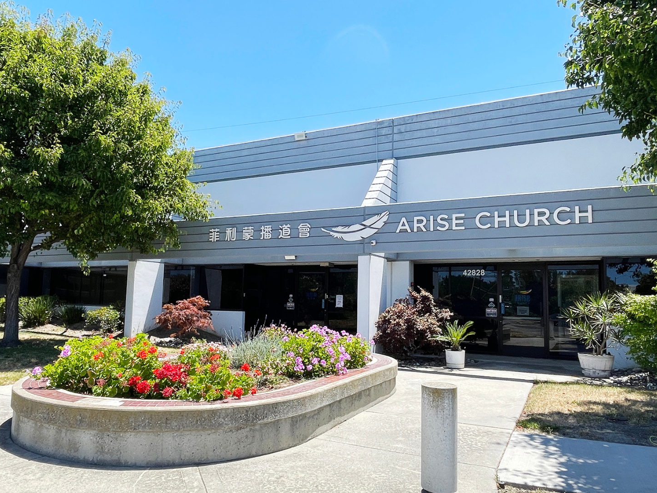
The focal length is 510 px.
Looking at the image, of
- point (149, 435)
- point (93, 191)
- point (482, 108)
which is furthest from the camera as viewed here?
point (482, 108)

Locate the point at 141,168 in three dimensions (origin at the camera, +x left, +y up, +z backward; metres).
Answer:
(4.56, 1.89, -12.16)

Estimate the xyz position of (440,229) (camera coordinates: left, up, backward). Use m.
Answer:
(-2.62, 0.39, -12.01)

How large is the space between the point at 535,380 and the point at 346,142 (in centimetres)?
1057

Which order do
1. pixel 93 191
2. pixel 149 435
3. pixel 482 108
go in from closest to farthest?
1. pixel 149 435
2. pixel 93 191
3. pixel 482 108

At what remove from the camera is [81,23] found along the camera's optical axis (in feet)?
41.0

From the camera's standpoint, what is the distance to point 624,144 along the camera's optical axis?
46.6 feet

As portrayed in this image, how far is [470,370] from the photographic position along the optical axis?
38.3 ft

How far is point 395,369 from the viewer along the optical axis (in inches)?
355

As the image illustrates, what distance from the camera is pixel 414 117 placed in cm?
1690

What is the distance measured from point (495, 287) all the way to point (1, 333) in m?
16.2

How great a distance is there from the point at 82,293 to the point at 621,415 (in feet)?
64.9

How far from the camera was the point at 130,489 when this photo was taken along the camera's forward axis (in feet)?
14.0

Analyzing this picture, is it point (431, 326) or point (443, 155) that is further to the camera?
point (443, 155)

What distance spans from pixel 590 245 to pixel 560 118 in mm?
5852

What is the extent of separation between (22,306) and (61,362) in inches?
595

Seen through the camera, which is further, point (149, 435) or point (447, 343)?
point (447, 343)

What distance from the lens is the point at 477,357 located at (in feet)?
45.5

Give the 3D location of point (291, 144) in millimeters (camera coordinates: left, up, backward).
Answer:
(1388, 3844, -18976)

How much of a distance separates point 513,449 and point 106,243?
1134 centimetres

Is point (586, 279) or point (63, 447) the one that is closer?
point (63, 447)

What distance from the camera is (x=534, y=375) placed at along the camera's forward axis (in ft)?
35.7

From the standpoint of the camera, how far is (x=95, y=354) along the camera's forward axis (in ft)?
19.7
